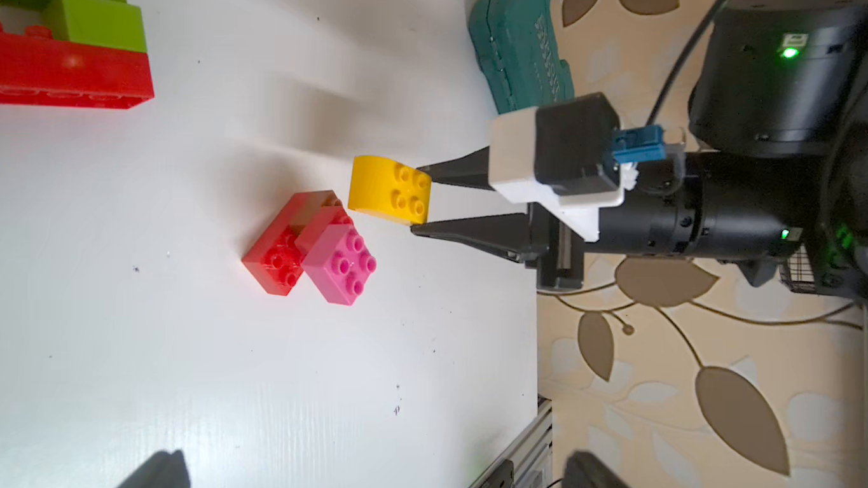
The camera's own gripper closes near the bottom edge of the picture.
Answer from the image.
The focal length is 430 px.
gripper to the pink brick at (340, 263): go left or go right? left
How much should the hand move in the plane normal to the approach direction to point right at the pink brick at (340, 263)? left: 0.021 m, then down: 0.046 m
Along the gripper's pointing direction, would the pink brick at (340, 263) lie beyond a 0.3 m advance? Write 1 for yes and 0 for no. 0
